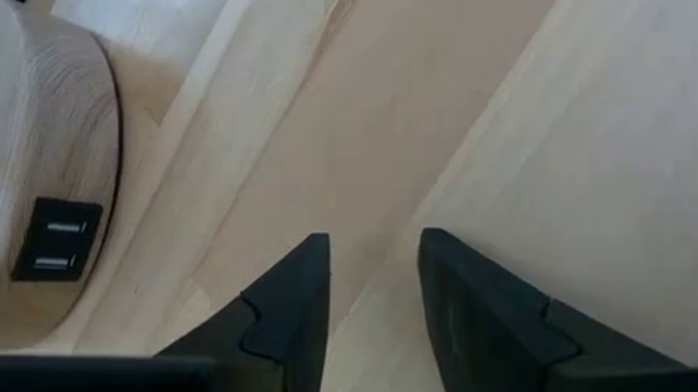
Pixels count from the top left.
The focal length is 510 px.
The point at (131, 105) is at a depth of 175mm.
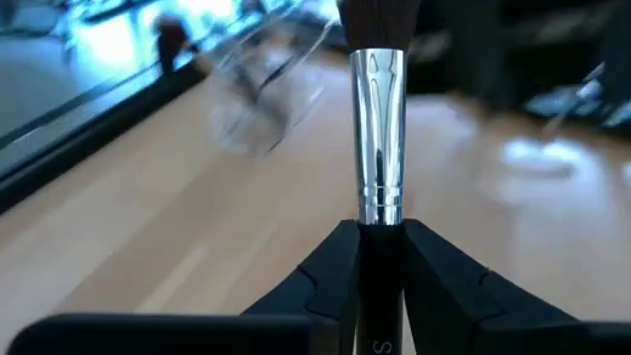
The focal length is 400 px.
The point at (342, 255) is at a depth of 80mm.
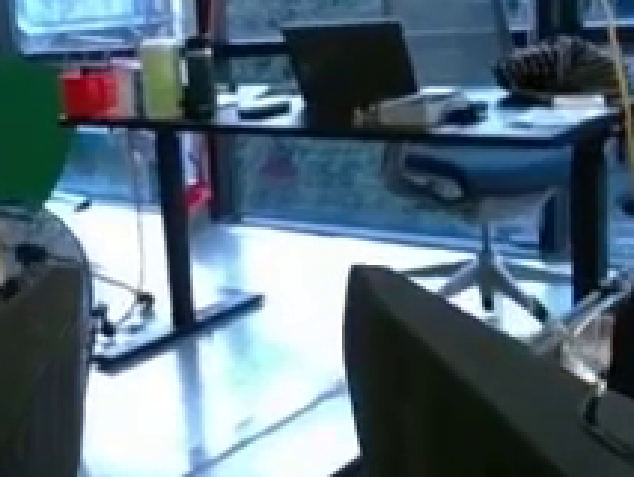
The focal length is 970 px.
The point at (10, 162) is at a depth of 3656mm.
